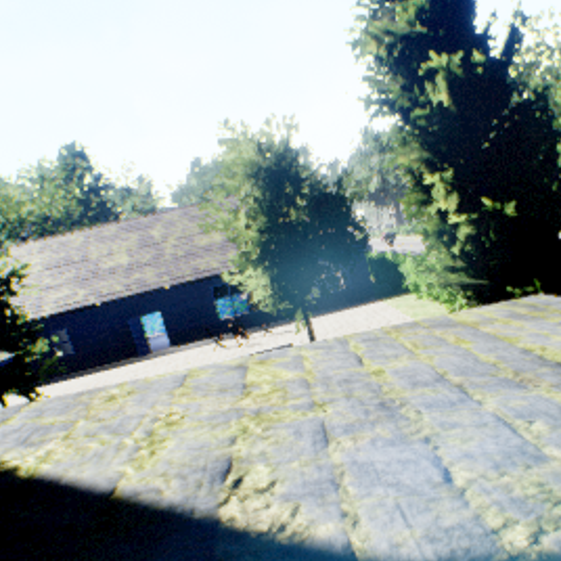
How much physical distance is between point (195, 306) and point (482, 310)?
33.0 m

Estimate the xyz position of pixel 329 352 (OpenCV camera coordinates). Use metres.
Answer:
(0.35, 0.52, 4.72)

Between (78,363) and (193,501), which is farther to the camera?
(78,363)

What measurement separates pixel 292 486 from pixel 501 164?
13.2 metres

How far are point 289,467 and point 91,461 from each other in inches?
30.3

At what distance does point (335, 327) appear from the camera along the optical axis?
31.0 m

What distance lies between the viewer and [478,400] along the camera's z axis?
120 inches

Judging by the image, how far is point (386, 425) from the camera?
273 cm

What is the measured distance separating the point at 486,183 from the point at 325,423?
11.9 meters

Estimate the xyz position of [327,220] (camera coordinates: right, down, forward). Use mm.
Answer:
(1407, -1677, 19678)

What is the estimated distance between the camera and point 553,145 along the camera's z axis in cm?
1363

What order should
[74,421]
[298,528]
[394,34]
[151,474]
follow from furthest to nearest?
[394,34] → [74,421] → [151,474] → [298,528]

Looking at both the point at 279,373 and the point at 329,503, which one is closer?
the point at 329,503

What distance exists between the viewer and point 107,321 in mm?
39068

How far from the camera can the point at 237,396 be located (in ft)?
11.5

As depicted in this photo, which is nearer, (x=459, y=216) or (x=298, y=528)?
(x=298, y=528)

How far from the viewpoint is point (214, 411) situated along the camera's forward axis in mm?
3201

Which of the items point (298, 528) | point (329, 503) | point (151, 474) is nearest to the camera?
point (298, 528)

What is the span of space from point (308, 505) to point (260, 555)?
33 centimetres

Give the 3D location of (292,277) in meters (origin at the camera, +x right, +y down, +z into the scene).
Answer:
(0.38, -0.05, 20.04)

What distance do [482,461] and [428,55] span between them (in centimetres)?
1281

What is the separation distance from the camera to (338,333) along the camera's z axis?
94.9 feet

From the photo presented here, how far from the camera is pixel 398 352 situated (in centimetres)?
455
